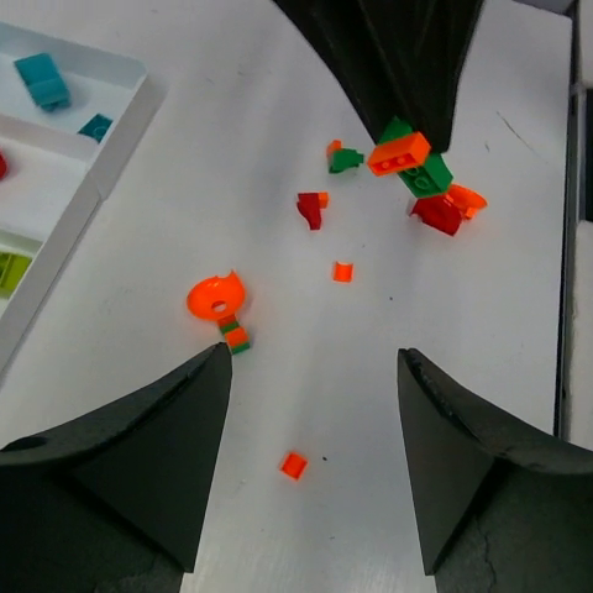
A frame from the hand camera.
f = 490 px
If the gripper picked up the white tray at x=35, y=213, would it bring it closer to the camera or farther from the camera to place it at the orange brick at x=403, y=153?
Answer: Closer.
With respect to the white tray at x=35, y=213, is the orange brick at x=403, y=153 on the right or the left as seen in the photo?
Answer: Right.
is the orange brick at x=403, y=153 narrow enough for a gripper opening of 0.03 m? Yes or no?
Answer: Yes.
